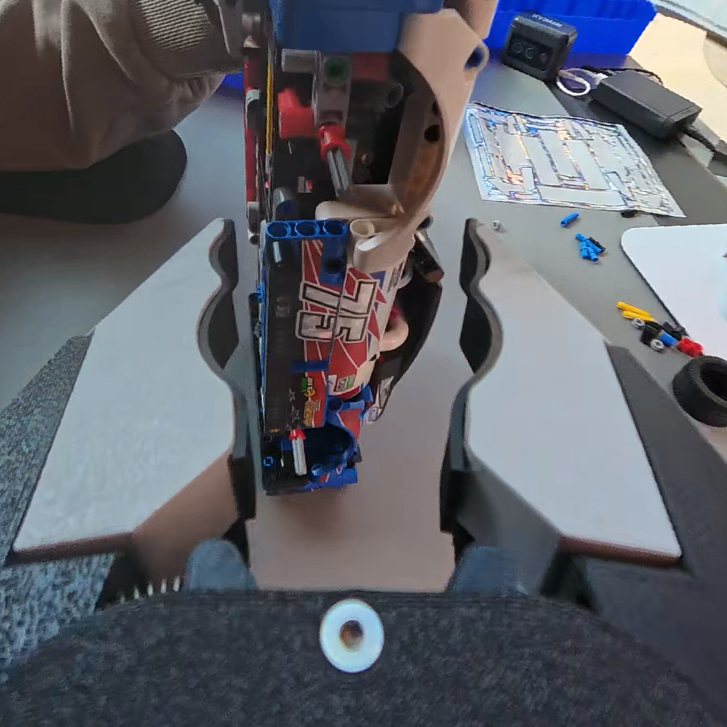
Question: What's the camera depth reading for the sticker sheet at (567, 160)? A rough figure will do. Tell me briefly.
Answer: Depth: 20 inches.

Question: How far away from the viewer does pixel (716, 507) sit? A rough figure will do. Tell me briefly.
Answer: Depth: 3 inches.

Question: Looking at this photo, what's the depth of pixel (401, 173)? A rough figure will do. Tell me briefly.
Answer: Approximately 5 inches.

Question: i need the depth for pixel (275, 350)
A rough figure will do. Answer in a sentence.
Answer: I'd estimate 7 inches.

Question: Which is nearer in depth, pixel (439, 138) or pixel (678, 62)? Answer in a sentence.
Answer: Pixel (439, 138) is nearer.

